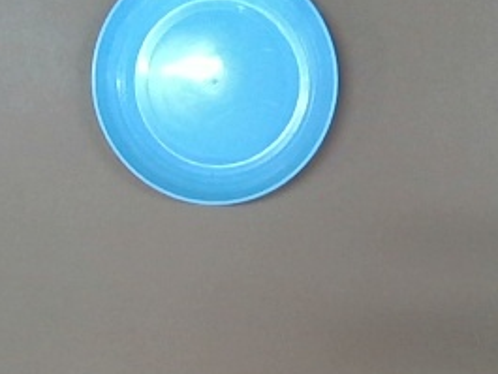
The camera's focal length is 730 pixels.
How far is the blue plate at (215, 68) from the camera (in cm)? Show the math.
Actual size: about 19.8 cm
Edge pixels: (93, 78), (337, 78)
Size in the image = 337 - 93 = 244 px
Depth = focal length * actual size / size in the image = 730 * 19.8 / 244 = 59.2 cm
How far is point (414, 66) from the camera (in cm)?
60.4
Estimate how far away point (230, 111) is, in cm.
60.8
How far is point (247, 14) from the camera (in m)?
0.595
